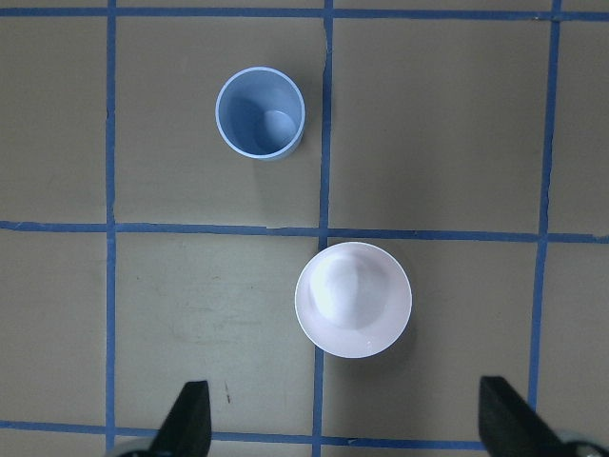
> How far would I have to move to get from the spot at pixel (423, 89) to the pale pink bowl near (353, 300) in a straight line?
239 mm
